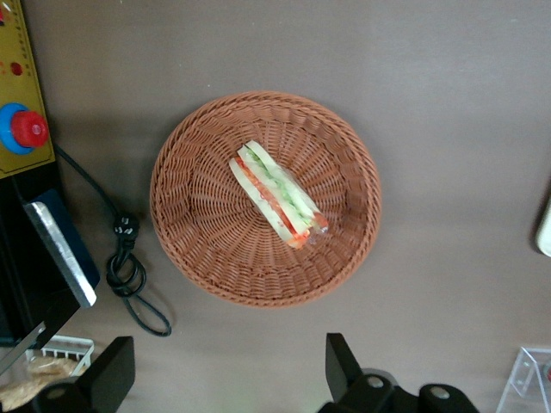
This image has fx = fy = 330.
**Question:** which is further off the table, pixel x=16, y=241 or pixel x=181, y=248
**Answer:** pixel x=16, y=241

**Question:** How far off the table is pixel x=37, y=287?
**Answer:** roughly 105 mm

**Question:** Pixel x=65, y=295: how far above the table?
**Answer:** roughly 63 mm

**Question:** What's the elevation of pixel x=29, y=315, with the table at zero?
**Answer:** roughly 127 mm

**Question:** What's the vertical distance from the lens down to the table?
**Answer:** roughly 448 mm

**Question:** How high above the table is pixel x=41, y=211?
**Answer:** roughly 102 mm

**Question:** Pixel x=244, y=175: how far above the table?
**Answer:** roughly 53 mm

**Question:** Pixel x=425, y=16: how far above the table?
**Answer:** roughly 0 mm

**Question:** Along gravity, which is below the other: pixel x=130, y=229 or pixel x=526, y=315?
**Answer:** pixel x=526, y=315

